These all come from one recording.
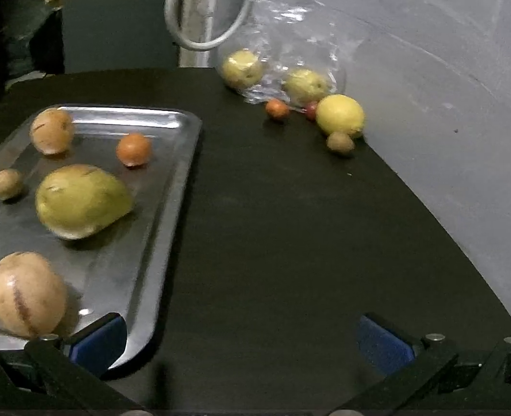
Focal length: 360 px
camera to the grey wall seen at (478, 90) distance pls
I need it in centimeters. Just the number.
27.1
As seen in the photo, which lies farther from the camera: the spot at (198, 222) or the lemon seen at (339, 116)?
lemon seen at (339, 116)
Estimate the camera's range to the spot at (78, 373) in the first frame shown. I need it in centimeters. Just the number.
6.8
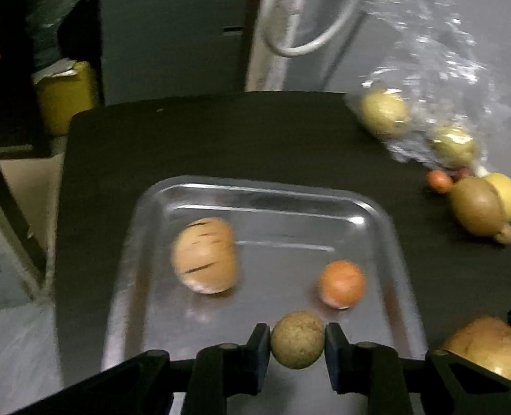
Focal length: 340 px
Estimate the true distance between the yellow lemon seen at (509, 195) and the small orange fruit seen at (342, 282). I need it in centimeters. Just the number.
23.7
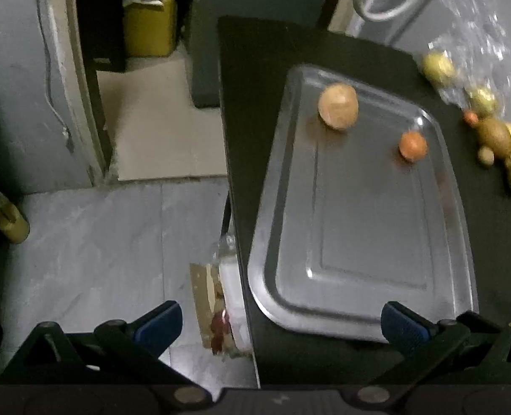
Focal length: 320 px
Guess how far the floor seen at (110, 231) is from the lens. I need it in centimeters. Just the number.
98.9
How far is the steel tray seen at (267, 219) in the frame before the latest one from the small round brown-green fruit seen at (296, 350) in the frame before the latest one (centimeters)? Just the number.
15.0
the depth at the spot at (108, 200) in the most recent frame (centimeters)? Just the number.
104.7
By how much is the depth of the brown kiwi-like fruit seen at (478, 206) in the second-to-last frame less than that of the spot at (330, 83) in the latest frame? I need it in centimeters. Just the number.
8.9
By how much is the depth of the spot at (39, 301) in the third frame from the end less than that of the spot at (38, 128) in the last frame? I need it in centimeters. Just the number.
60.5
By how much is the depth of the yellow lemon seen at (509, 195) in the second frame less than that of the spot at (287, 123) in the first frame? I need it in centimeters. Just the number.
16.1
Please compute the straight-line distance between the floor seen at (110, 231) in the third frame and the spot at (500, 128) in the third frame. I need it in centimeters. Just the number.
108.6
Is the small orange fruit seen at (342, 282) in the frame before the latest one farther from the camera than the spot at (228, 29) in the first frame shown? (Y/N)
N
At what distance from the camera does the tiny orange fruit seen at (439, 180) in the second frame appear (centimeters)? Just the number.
31.1
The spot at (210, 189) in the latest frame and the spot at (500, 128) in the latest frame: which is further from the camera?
spot at (210, 189) in the latest frame
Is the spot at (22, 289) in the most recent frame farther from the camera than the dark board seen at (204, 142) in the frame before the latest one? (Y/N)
Y
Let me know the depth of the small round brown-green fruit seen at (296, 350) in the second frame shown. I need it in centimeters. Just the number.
12.5
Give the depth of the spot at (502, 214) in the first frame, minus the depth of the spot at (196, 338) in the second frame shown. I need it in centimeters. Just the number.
6.6
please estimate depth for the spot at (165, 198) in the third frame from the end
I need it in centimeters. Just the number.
28.9
